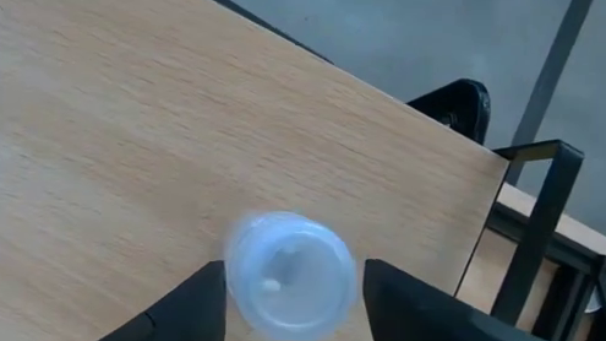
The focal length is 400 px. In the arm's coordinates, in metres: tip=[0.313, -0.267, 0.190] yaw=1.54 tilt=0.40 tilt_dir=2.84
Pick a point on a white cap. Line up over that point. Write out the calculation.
White cap: at (289, 261)
Where the gripper would land: (293, 269)
Error right in the picture ≈ -0.001 m
Error up in the picture ≈ 0.002 m
Picture right, in the arm's axes = (cos(yaw), sin(yaw)) = (cos(1.54), sin(1.54)) = (0.031, 1.000)
Picture up, in the arm's axes = (-sin(yaw), cos(yaw)) = (-1.000, 0.031)
Move = error right · picture right + error up · picture up = -0.001 · (0.031, 1.000) + 0.002 · (-1.000, 0.031) = (-0.002, -0.001) m
New position = tip + move = (0.313, -0.267) + (-0.002, -0.001) = (0.311, -0.268) m
Distance to move = √((-0.002)² + (-0.001)²) = 0.002 m
Lined up before the move (within 0.02 m)? 0.002 < 0.02, so yes
